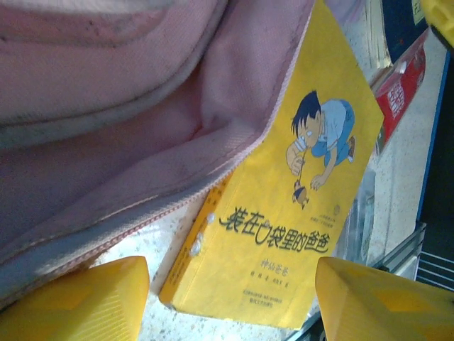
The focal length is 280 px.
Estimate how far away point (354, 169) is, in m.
0.246
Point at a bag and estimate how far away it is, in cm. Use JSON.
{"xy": [123, 122], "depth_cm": 11.6}
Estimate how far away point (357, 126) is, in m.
0.237
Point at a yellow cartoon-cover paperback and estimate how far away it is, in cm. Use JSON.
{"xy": [265, 225], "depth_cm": 18.0}
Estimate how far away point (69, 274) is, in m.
0.076
